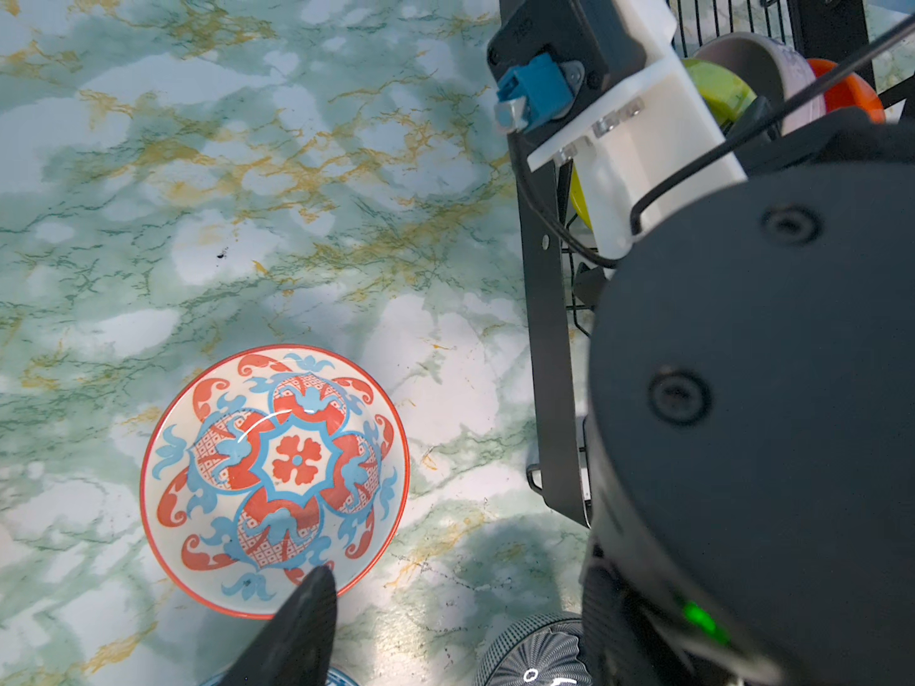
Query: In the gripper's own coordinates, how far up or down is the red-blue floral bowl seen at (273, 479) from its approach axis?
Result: Shift 88 millimetres down.
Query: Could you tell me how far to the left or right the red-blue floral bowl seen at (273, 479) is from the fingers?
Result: Around 106 millimetres to the left.
